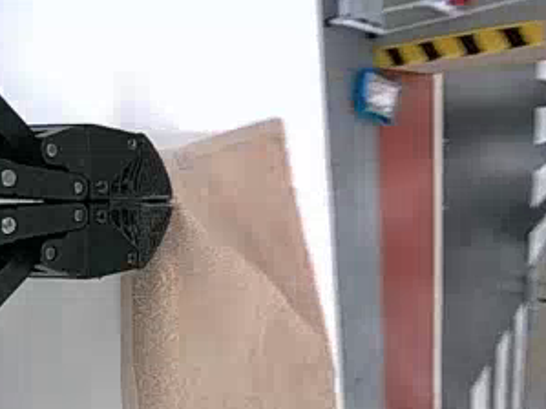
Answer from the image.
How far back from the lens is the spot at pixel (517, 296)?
approximately 524.0 centimetres

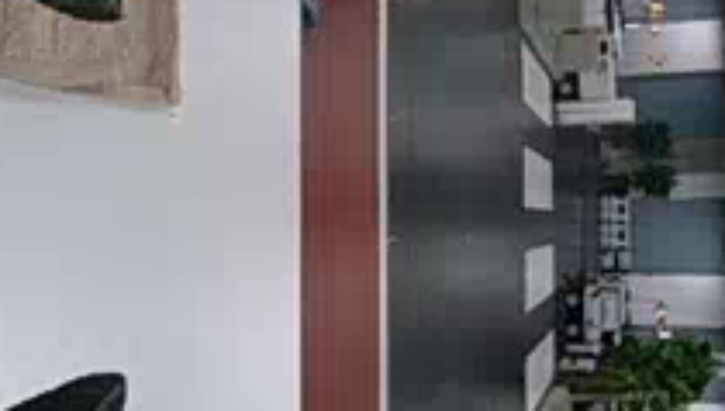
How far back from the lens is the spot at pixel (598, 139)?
approximately 1087.4 centimetres

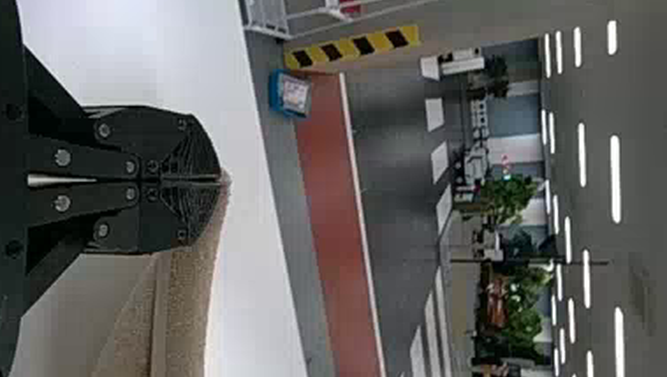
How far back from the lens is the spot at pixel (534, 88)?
approximately 1264.1 centimetres

